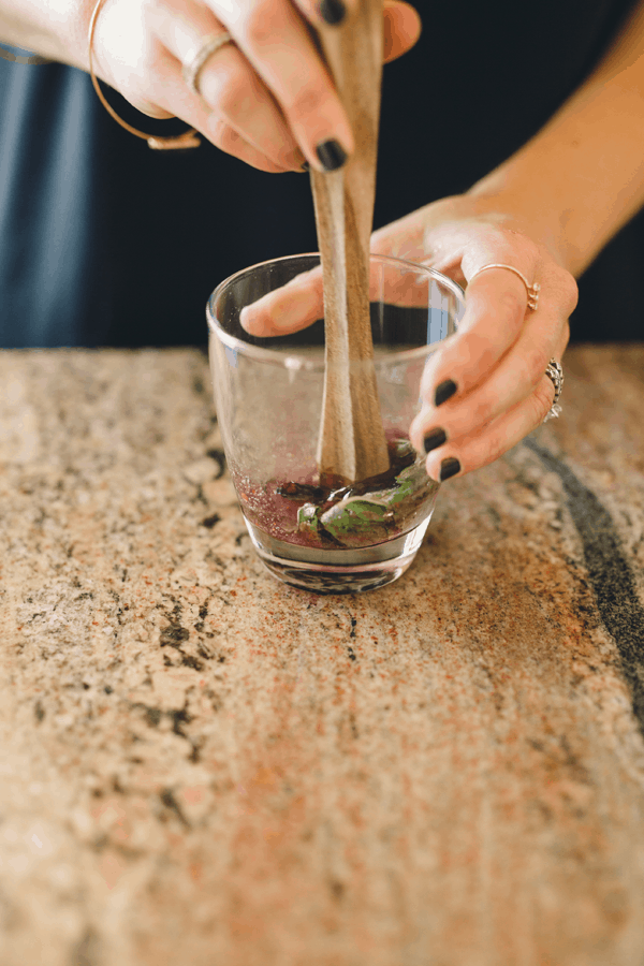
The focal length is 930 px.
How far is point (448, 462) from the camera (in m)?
0.26
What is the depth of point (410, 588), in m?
0.29
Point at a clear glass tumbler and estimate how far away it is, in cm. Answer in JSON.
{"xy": [291, 422], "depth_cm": 28.0}
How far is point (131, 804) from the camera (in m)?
0.23
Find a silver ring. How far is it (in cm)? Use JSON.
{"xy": [528, 287], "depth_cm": 28.0}
